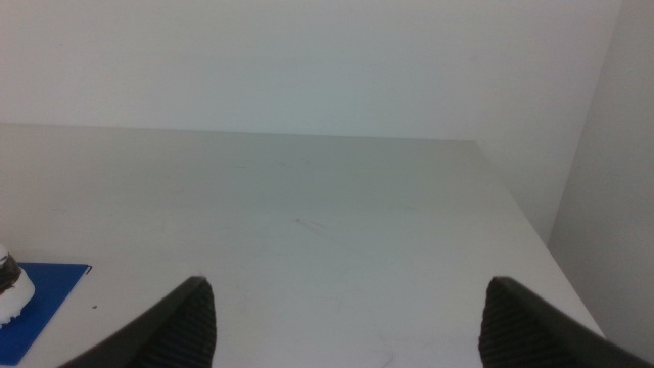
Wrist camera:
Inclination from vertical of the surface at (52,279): 89°
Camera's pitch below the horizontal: 28°
